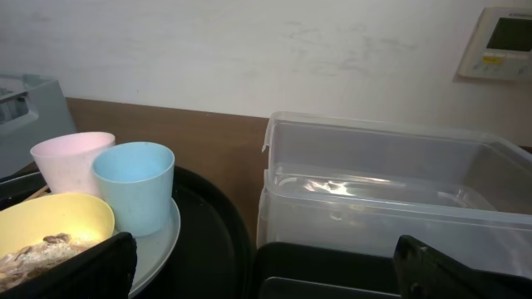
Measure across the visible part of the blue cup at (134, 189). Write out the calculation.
Physical size: about 6.5 cm
Endpoints: (100, 189), (171, 189)
Apparent size = 171 - 100 = 71 px
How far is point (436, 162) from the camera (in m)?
0.402
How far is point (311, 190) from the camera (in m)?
0.390
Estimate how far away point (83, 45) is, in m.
0.587
